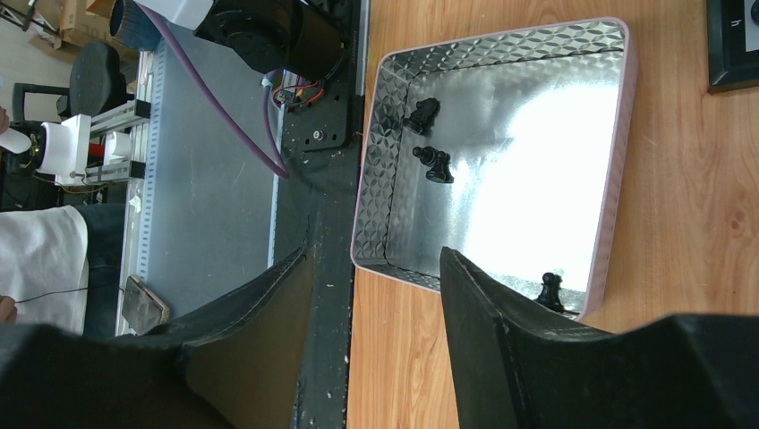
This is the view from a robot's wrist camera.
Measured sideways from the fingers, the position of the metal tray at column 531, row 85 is 0.12 m to the right.
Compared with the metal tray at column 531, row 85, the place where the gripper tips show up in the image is lower.
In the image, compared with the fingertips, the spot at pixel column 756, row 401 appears lower.
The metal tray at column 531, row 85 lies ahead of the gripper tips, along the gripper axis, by 0.16 m.
